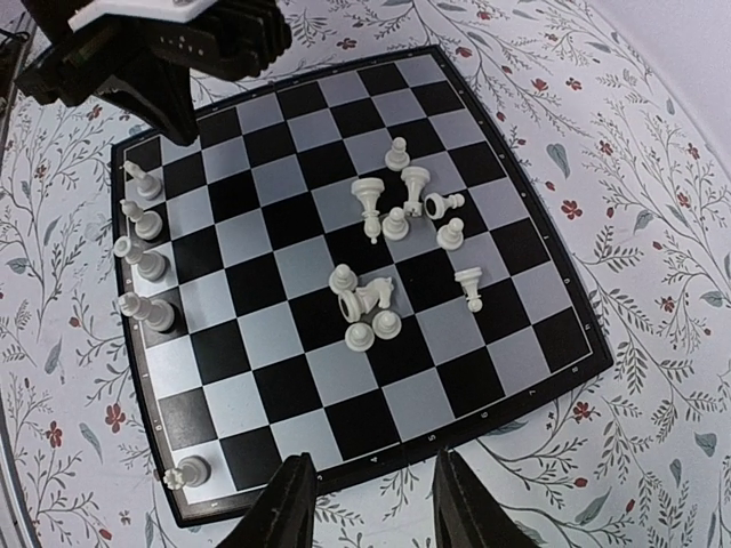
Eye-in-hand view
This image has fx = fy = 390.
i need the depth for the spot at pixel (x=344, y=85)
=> 270 mm
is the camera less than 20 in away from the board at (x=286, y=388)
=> Yes
